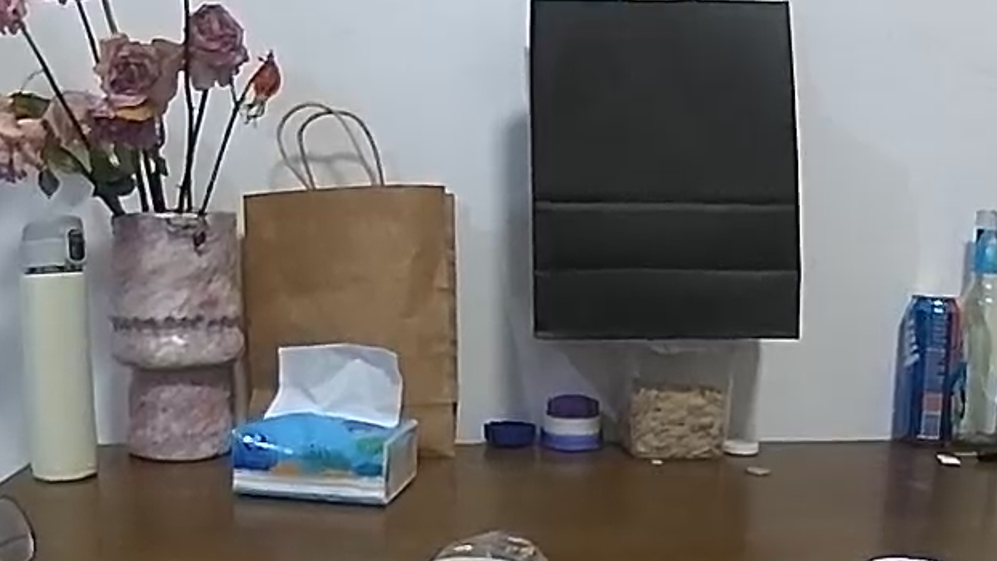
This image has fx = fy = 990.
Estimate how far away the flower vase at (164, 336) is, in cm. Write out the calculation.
Physical size ≈ 12.6 cm
Edges: (113, 336), (241, 336)
Size in the image = 241 - 113 = 128 px
Distance = focal length * physical size / size in the image = 990 * 12.6 / 128 = 97.5 cm
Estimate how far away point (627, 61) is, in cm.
87.1
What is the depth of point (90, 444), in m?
0.880
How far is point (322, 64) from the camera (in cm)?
98.1
